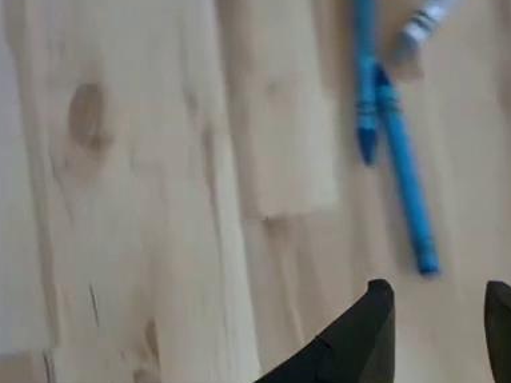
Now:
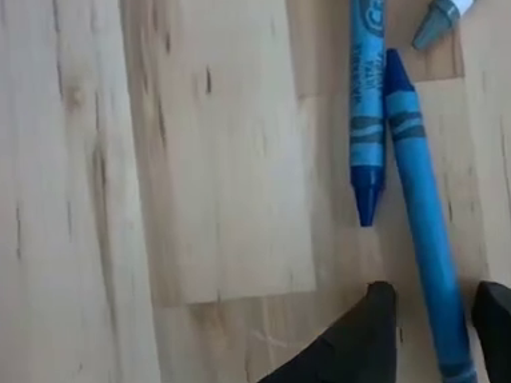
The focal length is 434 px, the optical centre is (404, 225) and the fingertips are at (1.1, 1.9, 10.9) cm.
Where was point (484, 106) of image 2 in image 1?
[434, 94]
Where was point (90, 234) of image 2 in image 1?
[202, 180]
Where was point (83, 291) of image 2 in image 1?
[199, 225]
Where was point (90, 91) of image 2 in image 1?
[201, 97]
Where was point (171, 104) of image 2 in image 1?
[251, 103]
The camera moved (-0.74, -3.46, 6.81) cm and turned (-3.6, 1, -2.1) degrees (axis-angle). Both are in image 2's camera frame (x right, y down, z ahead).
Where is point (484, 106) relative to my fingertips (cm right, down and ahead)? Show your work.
Same point in image 1: (434, 94)
Lens distortion: small
Without the rotation = (434, 94) rotated by (3.6, -1, 2.1) degrees = (432, 65)
Parallax in x = 432 - 484 = -52 px
Pixels from centre = 432 - 404 = 28 px
Depth = (focal length * move right - pixels from centre * move ahead) / parallax = (434 * (-0.74) - 28 * 6.81) / (-52) = (-321.16 - 190.68) / (-52) = -511.84 / (-52) = 9.8 cm
Right of the camera = (x - centre x) * depth / focal length = (484 - 404) * 9.8 / 434 = 1.8 cm
Down from the camera = (y - centre y) * depth / focal length = (106 - 225) * 9.8 / 434 = -2.7 cm
From the fingertips = (right, down, depth) - fingertips = (1.8, -2.7, 9.8) - (1.1, 1.9, 10.9) = (0.7, -4.6, -1.1) cm
Would closing now pinch that exact spot? no
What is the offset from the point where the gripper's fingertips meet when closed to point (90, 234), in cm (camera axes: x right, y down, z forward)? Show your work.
Same point in image 1: (202, 180)
Lens distortion: small
Without the rotation = (202, 180) rotated by (3.6, -1, 2.1) degrees = (193, 144)
Parallax in x = 193 - 90 = 103 px
Pixels from centre = 193 - 404 = -211 px
Depth = (focal length * move right - pixels from centre * move ahead) / parallax = (434 * (-0.74) - (-211) * 6.81) / 103 = (-321.16 - (-1436.91)) / 103 = 1115.75 / 103 = 10.8 cm
Right of the camera = (x - centre x) * depth / focal length = (90 - 404) * 10.8 / 434 = -7.8 cm
Down from the camera = (y - centre y) * depth / focal length = (234 - 225) * 10.8 / 434 = 0.2 cm
From the fingertips = (right, down, depth) - fingertips = (-7.8, 0.2, 10.8) - (1.1, 1.9, 10.9) = (-8.9, -1.7, -0.1) cm
Would closing now pinch that exact spot? no
